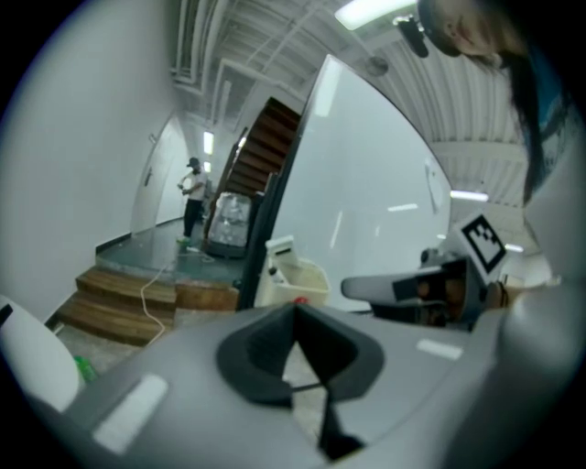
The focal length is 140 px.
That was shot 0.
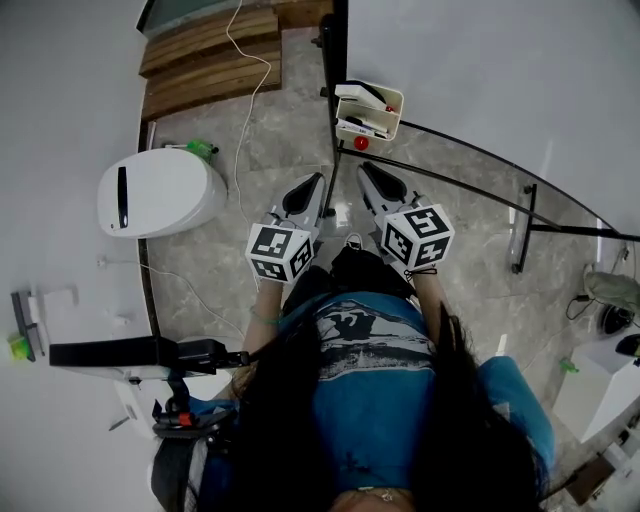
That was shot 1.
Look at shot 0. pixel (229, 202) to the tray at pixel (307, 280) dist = 225.5 centimetres
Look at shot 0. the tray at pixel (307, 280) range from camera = 28.1 centimetres
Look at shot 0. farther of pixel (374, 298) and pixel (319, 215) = pixel (319, 215)
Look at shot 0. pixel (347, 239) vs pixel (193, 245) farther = pixel (193, 245)
